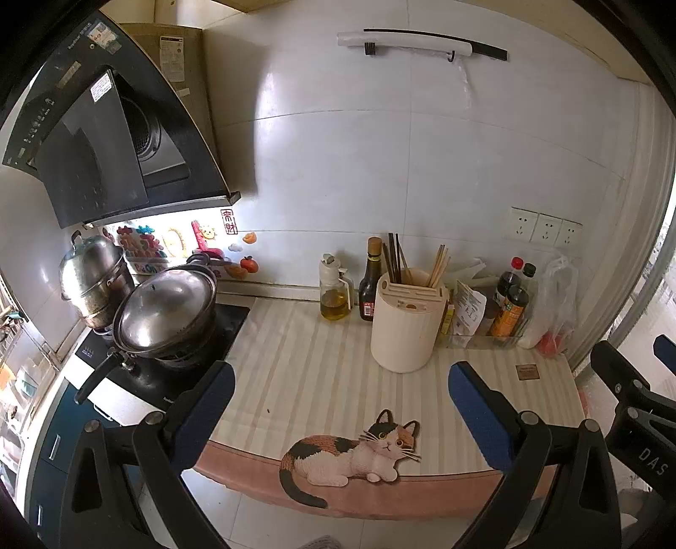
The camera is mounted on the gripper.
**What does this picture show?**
It shows a kitchen counter covered with a striped mat that has a cat on it, with pans on a stove under a range hood at the left and bottles and chopsticks by the wall.

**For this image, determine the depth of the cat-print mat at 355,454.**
About 16.8 in.

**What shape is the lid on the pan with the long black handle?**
The lid is round and domed.

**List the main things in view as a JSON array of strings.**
["range hood", "metal pot", "lidded pan", "black stove", "oil bottle", "dark sauce bottles", "chopsticks", "cream-coloured holder", "striped mat with a cat on it", "wall sockets", "plastic bag", "gripper arms"]

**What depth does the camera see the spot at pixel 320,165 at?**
About 20.3 in.

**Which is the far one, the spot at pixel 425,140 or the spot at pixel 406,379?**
The spot at pixel 406,379.

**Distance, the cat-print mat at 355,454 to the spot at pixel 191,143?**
About 26.8 in.

